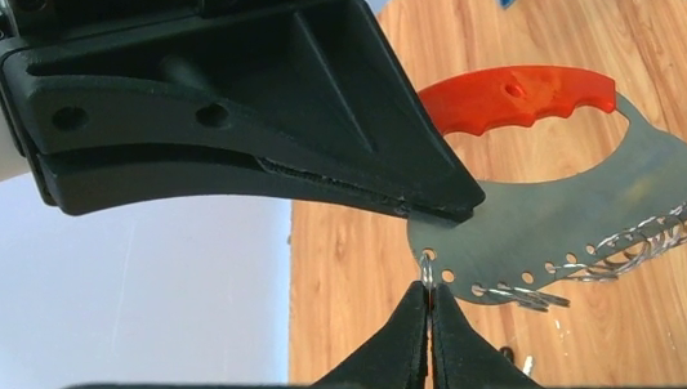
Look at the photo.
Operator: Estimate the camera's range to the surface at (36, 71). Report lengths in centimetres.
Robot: 13.9 cm
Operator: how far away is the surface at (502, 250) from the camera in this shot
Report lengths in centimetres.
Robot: 16.6 cm
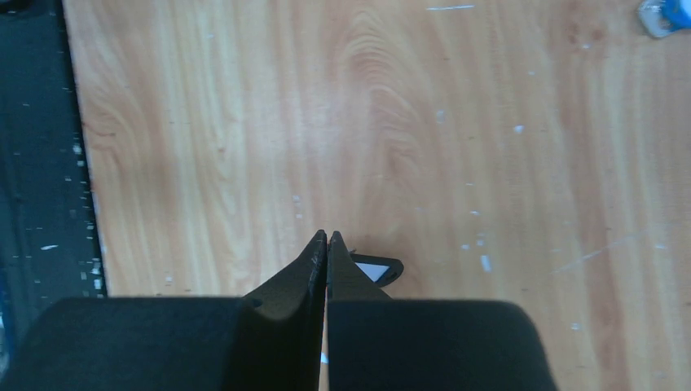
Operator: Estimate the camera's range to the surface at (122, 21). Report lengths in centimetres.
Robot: 19.6 cm
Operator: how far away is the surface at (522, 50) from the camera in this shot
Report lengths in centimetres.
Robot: 17.5 cm
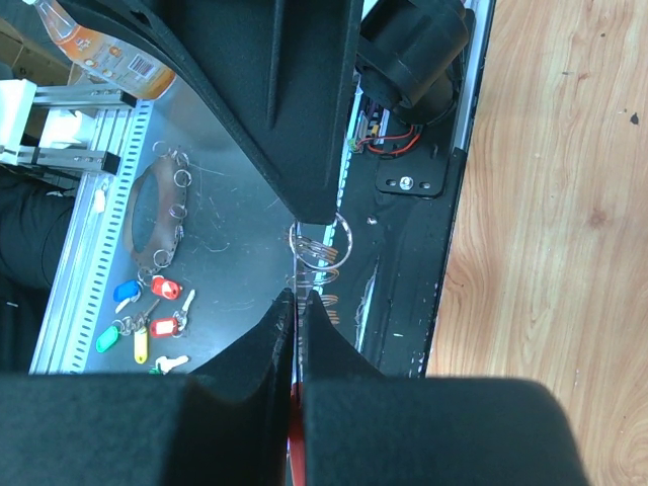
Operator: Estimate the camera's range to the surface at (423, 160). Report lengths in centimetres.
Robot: 43.4 cm
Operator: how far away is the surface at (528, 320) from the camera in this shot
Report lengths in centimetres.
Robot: 37.3 cm
